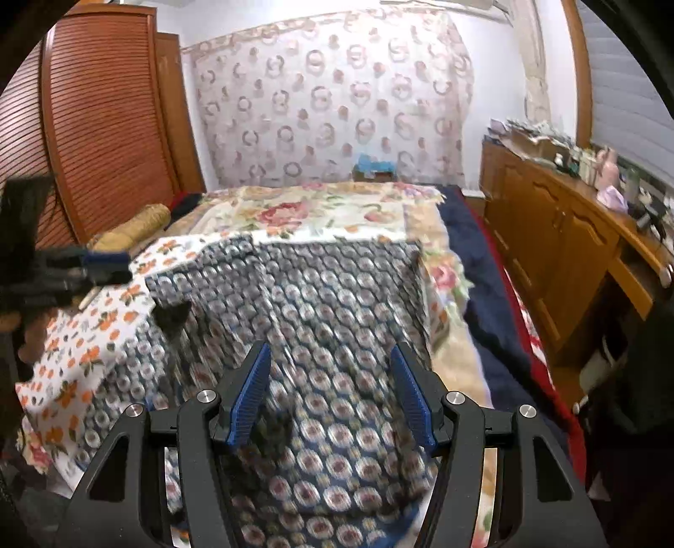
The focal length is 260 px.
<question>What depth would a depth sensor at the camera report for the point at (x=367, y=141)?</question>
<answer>approximately 1.84 m</answer>
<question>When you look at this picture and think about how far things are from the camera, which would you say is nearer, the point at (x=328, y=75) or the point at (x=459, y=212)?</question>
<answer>the point at (x=459, y=212)</answer>
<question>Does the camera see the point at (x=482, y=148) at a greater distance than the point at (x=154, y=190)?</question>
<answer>yes</answer>
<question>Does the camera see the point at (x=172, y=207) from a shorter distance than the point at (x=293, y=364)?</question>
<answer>no</answer>
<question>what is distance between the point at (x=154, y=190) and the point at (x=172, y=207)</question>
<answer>approximately 0.15 m</answer>
